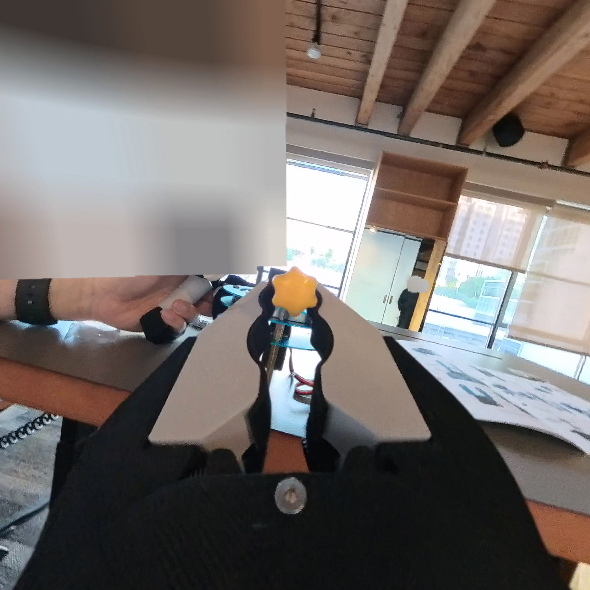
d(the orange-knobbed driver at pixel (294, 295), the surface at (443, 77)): 3.19 m
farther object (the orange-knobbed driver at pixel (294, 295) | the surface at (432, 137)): the surface at (432, 137)
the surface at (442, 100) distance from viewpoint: 3.09 m
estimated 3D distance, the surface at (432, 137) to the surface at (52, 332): 4.08 m
